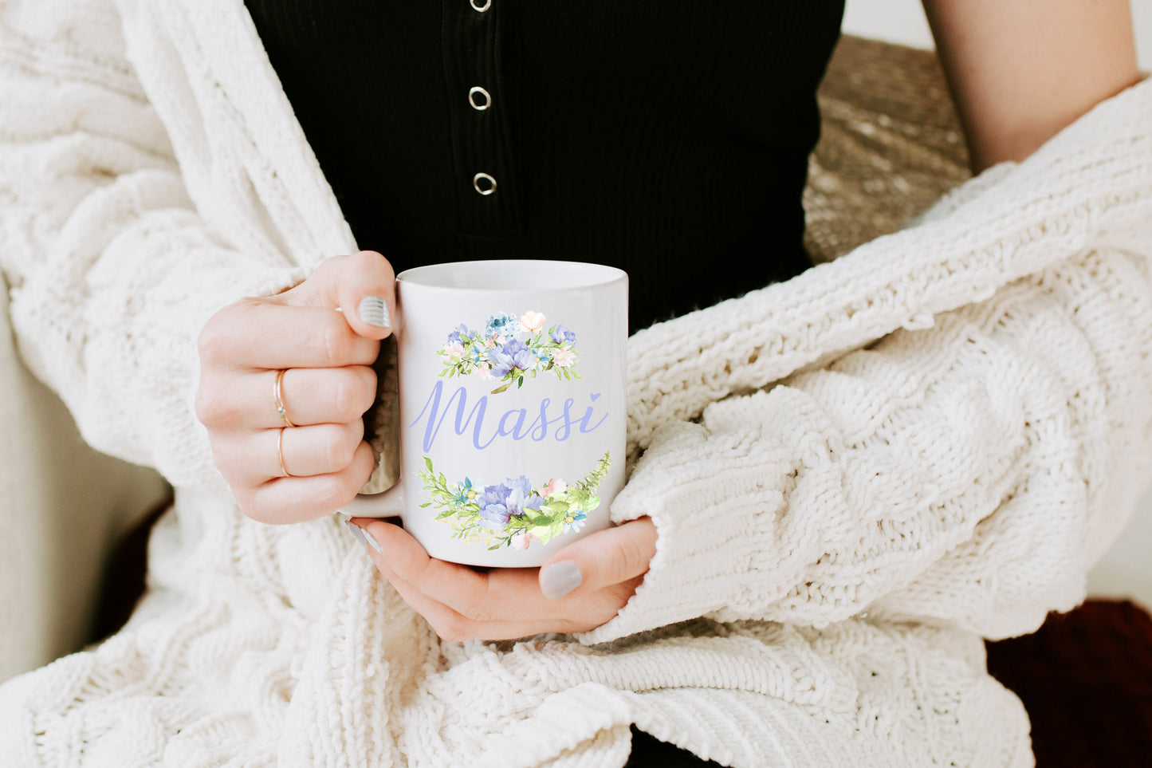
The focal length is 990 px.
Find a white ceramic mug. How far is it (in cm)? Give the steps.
Position in the image: (507, 407)
Opposite edges: (477, 564), (535, 261)
Size in pixels = sqrt((535 - 477)^2 + (564 - 261)^2) = 309 px
Physical size ≈ 11.5 cm
Depth = focal length * physical size / size in pixels = 990 * 11.5 / 309 = 36.8 cm
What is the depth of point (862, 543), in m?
0.45
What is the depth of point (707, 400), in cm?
48.0
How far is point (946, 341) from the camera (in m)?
0.51
